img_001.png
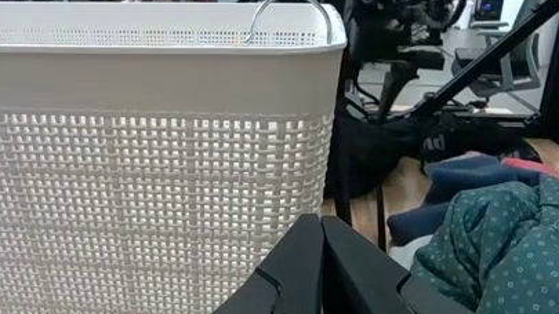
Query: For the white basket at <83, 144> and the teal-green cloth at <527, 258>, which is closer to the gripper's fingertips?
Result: white basket
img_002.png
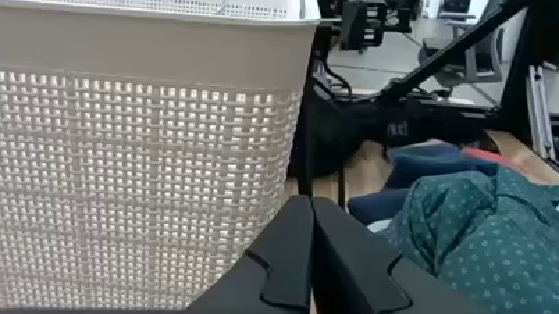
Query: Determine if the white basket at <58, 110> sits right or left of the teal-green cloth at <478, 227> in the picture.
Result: left
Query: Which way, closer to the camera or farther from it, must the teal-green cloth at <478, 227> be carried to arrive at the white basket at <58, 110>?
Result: closer
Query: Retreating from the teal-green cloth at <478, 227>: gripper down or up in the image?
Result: up
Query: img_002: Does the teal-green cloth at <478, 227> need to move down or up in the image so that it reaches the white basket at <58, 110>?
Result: up
